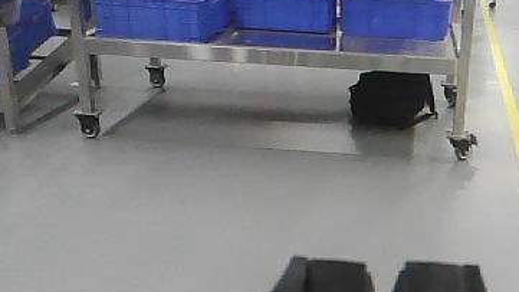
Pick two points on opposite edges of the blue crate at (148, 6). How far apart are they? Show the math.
Real size ≈ 48.8 cm
Opposite edges: (93, 3), (230, 11)
Apparent size = √((230 - 93)² + (11 - 3)²) = 137 px
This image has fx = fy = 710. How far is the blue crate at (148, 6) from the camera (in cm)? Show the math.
Distance from the camera = focal length × real size / apparent size = 710 × 48.8 / 137 = 252.9 cm
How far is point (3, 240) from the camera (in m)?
2.02
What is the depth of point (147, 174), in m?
2.46
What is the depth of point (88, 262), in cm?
193.0
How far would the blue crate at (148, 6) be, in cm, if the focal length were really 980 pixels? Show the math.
Distance from the camera = focal length × real size / apparent size = 980 × 48.8 / 137 = 349.1 cm
